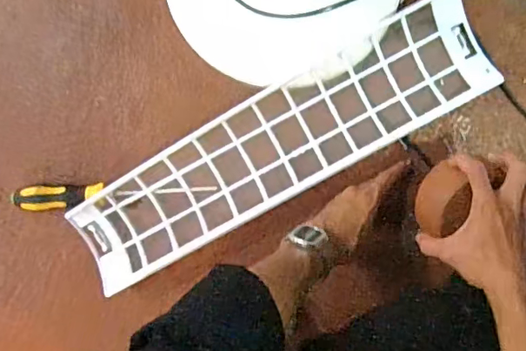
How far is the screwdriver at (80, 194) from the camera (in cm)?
63.0
